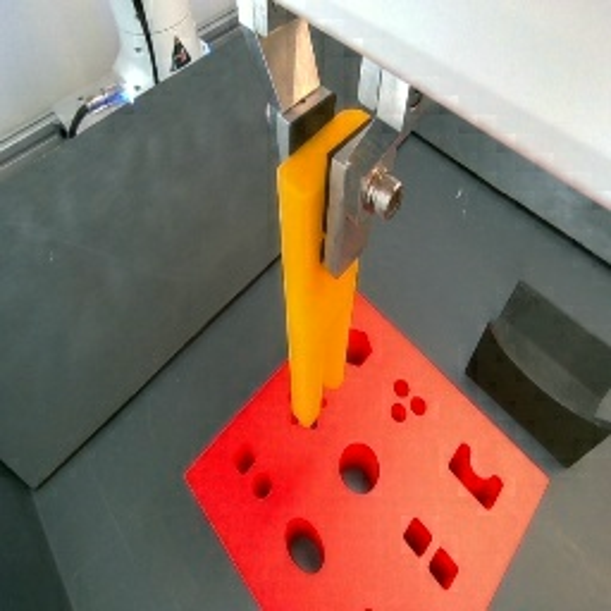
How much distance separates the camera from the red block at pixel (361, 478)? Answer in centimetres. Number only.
36.7
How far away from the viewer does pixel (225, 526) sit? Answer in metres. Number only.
0.316
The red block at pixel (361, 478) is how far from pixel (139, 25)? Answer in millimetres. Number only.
549
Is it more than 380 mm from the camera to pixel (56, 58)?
yes
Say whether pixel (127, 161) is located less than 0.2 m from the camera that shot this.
no
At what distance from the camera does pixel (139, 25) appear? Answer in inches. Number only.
21.1
